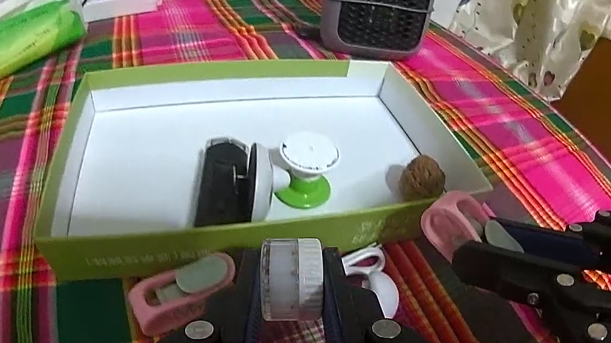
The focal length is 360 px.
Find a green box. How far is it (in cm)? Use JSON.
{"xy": [173, 247], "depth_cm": 14.8}
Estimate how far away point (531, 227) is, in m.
0.13
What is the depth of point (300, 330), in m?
0.15
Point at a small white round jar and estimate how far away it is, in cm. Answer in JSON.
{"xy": [292, 277], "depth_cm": 10.7}
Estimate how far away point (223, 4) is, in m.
0.46
